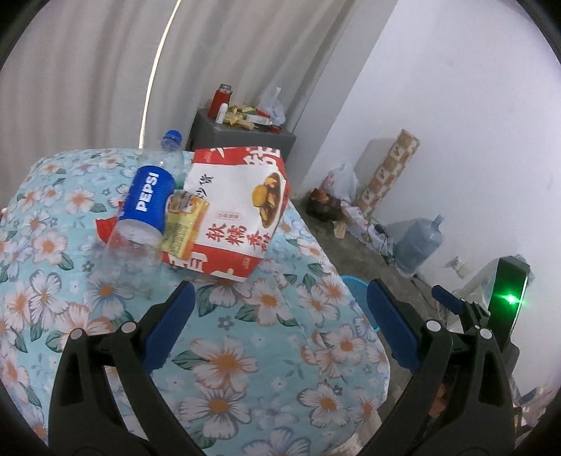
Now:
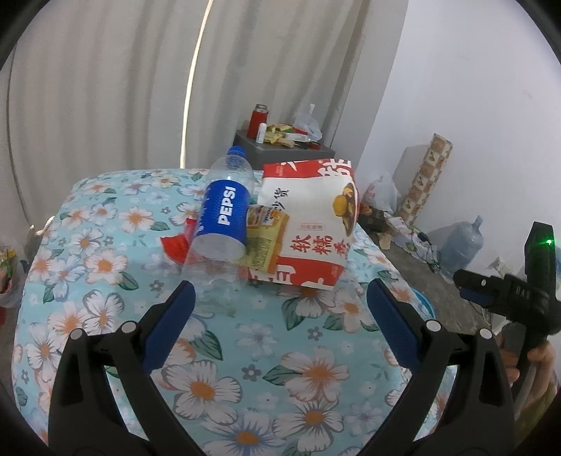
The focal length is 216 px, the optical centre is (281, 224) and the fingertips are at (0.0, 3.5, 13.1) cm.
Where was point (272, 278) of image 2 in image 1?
[186, 265]
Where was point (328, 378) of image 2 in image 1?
[236, 369]
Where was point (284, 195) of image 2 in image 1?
[209, 182]
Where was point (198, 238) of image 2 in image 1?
[119, 223]
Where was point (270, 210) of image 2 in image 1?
[191, 197]
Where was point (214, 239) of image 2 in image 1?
[131, 224]
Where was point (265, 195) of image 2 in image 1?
[191, 181]
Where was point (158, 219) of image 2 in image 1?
[98, 200]
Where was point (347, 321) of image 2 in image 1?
[261, 313]
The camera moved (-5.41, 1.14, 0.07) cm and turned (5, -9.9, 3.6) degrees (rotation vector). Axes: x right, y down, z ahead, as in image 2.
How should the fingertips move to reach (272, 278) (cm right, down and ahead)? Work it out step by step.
Same point in image 1: (186, 265)
Lens distortion: too large to triangulate
Depth ≈ 23.7 cm
Right of the camera ≈ -1.0 cm
Down from the camera ≈ 6.1 cm
From the fingertips = (right, down, depth) - fingertips = (-1.0, 6.1, 23.7) - (0.0, 3.5, 13.1) = (-1.0, 2.6, 10.6) cm
Between the fingers? no
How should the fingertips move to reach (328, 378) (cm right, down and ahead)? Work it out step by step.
Same point in image 1: (236, 369)
Lens distortion: too large to triangulate
Depth ≈ 17.5 cm
Right of the camera ≈ 4.8 cm
Down from the camera ≈ 15.8 cm
From the fingertips = (right, down, depth) - fingertips = (4.8, 15.8, 17.5) - (0.0, 3.5, 13.1) = (4.8, 12.3, 4.4) cm
Between the fingers? no
